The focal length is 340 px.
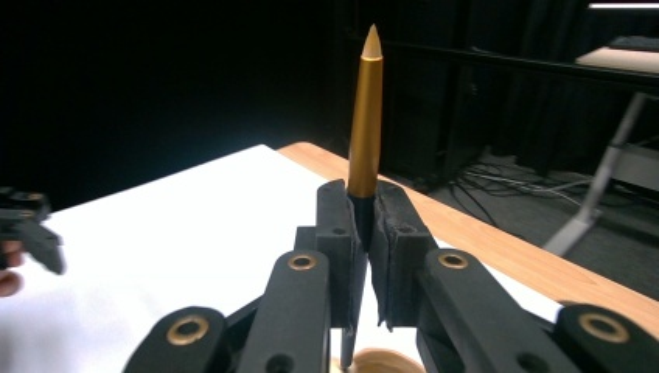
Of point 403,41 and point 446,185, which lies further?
point 446,185

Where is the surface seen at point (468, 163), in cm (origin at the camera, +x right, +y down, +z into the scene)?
(78.5, -12.6, 189.8)

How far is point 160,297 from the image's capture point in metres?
0.34

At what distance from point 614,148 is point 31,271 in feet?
5.50

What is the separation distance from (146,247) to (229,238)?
0.10m

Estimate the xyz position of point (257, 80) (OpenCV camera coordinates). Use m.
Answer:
(-0.254, -0.376, 1.193)

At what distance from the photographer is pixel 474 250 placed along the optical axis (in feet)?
1.38

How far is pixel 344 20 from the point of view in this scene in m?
1.34

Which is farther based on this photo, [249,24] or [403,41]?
[403,41]

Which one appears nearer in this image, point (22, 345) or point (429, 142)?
point (22, 345)

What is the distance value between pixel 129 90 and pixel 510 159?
197.2cm

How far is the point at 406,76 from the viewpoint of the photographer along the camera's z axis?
150.1 centimetres

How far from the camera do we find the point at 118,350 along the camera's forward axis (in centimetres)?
29.4

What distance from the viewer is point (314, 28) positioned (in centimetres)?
130.5

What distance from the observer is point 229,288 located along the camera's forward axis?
35.5 cm

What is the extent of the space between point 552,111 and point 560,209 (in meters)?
0.49

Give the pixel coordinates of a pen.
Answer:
(362, 117)

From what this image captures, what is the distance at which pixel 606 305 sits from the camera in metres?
0.35
